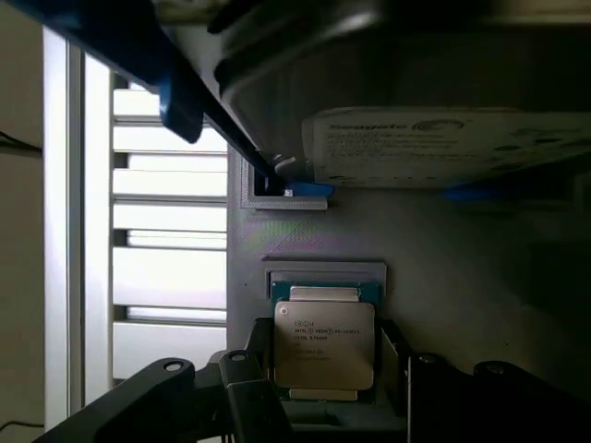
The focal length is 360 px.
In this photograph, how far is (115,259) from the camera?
184 millimetres

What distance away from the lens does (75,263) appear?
0.607ft

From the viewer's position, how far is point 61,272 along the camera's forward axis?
182 millimetres

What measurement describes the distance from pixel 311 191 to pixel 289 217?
0.02 metres

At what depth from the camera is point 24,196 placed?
2.578 feet

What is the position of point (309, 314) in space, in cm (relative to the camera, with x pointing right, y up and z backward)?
(0.6, -3.5, -14.5)

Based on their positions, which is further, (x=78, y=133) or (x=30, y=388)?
(x=30, y=388)

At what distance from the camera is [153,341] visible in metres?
0.18

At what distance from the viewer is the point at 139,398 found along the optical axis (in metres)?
0.08

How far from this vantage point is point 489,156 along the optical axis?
0.274ft

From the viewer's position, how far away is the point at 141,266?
184mm

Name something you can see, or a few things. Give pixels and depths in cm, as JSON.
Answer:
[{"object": "grey holder", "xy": [305, 245], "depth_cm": 17.1}]

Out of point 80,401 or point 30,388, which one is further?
point 30,388

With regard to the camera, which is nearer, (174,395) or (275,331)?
(174,395)

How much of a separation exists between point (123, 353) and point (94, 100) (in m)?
0.13

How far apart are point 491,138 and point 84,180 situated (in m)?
0.19

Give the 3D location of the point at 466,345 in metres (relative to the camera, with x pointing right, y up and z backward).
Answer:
(0.081, -0.057, -0.171)

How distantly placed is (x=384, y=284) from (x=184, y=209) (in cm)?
10.3
